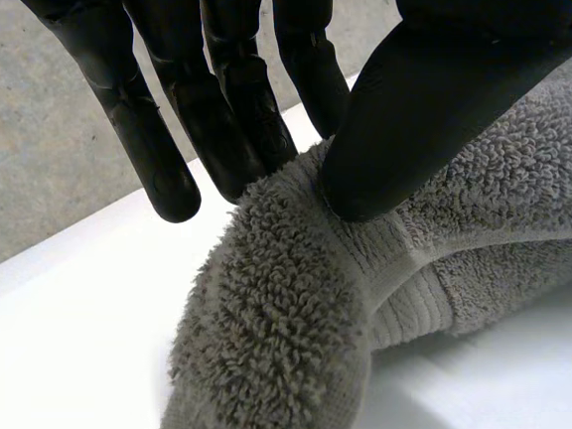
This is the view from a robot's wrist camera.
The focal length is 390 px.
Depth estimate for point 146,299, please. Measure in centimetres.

About 31.6 centimetres.

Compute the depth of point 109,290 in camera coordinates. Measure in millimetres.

It's 354 millimetres away.

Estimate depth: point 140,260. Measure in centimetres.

Somewhere near 38.5 centimetres.

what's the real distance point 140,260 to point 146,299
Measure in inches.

Estimated: 3.1 inches.

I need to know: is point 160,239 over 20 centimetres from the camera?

Yes.

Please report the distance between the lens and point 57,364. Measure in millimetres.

It's about 281 millimetres away.

